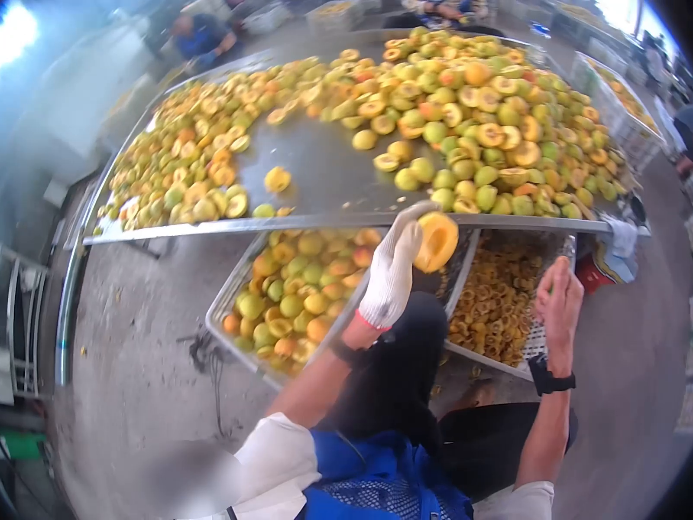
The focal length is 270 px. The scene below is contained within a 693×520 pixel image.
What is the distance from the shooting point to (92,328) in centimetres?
118.1

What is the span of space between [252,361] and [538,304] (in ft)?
2.308

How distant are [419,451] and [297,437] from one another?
25.6 cm

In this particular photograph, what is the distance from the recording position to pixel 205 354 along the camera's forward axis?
982mm

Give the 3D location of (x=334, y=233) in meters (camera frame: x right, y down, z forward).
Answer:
(-0.037, -0.081, 0.799)

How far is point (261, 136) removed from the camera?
0.795 meters

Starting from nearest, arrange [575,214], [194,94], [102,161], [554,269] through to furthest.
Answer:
1. [554,269]
2. [575,214]
3. [194,94]
4. [102,161]

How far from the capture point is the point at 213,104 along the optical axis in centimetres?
79.5

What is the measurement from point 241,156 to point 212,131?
17.8 centimetres

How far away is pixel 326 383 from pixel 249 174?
2.187 feet

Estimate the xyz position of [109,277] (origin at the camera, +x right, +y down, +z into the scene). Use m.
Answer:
(-1.616, 0.119, 1.275)

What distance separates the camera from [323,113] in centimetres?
76.3

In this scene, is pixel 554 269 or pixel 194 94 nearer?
pixel 554 269

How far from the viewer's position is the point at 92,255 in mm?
1408

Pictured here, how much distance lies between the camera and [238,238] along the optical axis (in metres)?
1.132

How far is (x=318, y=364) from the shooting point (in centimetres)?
34.1

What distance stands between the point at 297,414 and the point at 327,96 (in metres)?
0.888

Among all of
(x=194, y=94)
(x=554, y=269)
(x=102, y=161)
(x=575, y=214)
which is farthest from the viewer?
(x=102, y=161)

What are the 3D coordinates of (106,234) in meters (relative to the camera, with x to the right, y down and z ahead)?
(-1.055, -0.117, 0.810)

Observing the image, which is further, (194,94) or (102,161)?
(102,161)

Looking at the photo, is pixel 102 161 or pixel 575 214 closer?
pixel 575 214

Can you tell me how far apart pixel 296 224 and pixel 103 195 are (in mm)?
1228

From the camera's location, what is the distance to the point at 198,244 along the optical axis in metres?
1.156
